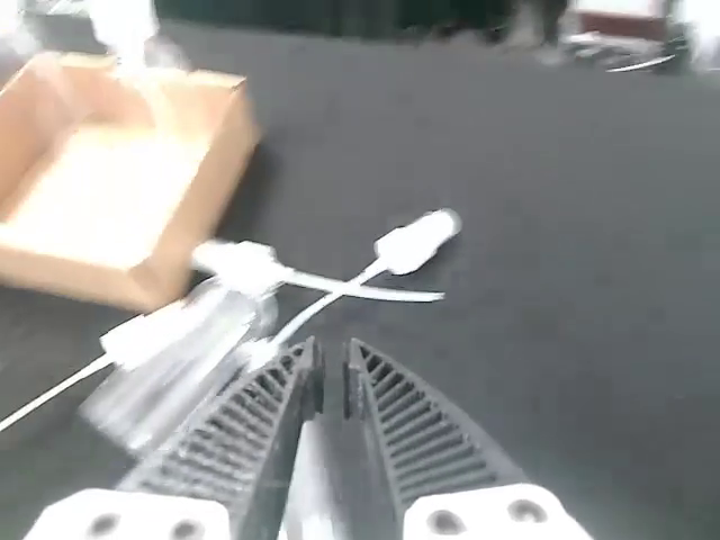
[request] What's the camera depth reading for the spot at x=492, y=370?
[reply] Looks like 25.0 cm.
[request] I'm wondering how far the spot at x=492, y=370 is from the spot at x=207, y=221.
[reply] Best guess: 17.9 cm.
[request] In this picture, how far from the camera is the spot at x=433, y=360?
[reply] It's about 25.4 cm away.
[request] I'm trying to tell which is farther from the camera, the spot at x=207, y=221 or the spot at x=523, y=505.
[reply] The spot at x=207, y=221 lies farther out.
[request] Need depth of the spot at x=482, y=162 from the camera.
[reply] It's 31.5 cm away.
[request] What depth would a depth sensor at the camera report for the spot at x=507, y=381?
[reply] Somewhere near 24.7 cm.
